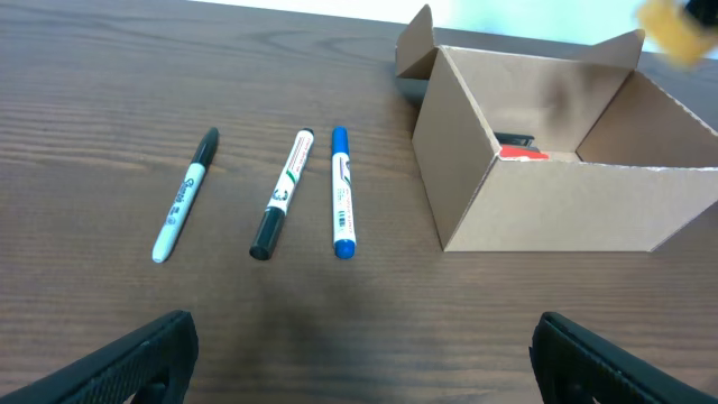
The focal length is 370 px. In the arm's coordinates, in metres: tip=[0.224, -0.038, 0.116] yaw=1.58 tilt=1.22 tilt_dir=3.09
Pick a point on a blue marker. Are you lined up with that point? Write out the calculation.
Blue marker: at (344, 237)
Where the gripper would land, going straight down: below the picture
Offset right in the picture ≈ 0.007 m
Offset up in the picture ≈ 0.119 m
Picture right, in the arm's axes = (cos(yaw), sin(yaw)) = (cos(1.58), sin(1.58)) = (-0.009, 1.000)
Picture up, in the arm's axes = (-sin(yaw), cos(yaw)) = (-1.000, -0.009)
Move = offset right · picture right + offset up · picture up = 0.007 · (-0.009, 1.000) + 0.119 · (-1.000, -0.009) = (-0.119, 0.006) m
Goal = tip + move = (0.224, -0.038) + (-0.119, 0.006) = (0.105, -0.032) m
Distance to move = √((-0.119)² + 0.006²) = 0.119 m
Lined up (within 0.02 m)? 0.119 ≥ 0.02, so no
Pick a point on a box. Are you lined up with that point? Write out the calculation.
Box: at (622, 185)
Where the gripper would land, going straight down: below the picture
Offset right in the picture ≈ 0.178 m
Offset up in the picture ≈ 0.127 m
Picture right, in the arm's axes = (cos(yaw), sin(yaw)) = (cos(1.58), sin(1.58)) = (-0.009, 1.000)
Picture up, in the arm's axes = (-sin(yaw), cos(yaw)) = (-1.000, -0.009)
Move = offset right · picture right + offset up · picture up = 0.178 · (-0.009, 1.000) + 0.127 · (-1.000, -0.009) = (-0.129, 0.177) m
Goal = tip + move = (0.224, -0.038) + (-0.129, 0.177) = (0.095, 0.139) m
Distance to move = √((-0.129)² + 0.177²) = 0.219 m
Lined up (within 0.02 m)? 0.219 ≥ 0.02, so no
